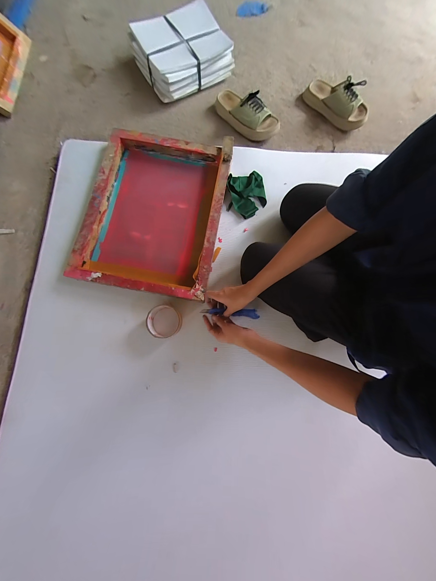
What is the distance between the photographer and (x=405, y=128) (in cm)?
71.5

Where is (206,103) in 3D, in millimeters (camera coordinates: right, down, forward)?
(-43, -704, 729)

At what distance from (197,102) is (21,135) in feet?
2.051

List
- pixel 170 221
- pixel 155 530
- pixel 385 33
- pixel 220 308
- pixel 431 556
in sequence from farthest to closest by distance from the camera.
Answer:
pixel 385 33, pixel 431 556, pixel 155 530, pixel 170 221, pixel 220 308

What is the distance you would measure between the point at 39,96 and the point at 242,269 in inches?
37.66

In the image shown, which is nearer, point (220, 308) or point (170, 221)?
point (220, 308)

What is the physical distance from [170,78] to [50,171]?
0.492 m

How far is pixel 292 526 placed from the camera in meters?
0.747

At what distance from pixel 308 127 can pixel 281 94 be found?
0.193 m

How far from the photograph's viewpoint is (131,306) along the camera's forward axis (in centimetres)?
52.5

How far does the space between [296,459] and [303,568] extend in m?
0.318

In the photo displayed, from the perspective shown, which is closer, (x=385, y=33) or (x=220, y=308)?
(x=220, y=308)

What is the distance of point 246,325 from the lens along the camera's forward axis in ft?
1.745

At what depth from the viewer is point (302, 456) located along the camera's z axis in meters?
0.926

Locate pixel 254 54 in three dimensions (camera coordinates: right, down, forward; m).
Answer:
(0.144, -0.933, 0.764)

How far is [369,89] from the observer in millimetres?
752

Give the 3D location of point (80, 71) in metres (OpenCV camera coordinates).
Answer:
(-0.504, -0.806, 0.711)

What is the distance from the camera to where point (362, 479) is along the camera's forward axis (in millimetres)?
830

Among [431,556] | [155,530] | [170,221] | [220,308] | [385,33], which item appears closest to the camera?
[220,308]

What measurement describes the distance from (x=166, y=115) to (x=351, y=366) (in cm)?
95.8

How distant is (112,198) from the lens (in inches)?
22.49

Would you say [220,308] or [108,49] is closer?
[220,308]

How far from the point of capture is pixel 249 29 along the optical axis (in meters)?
0.795
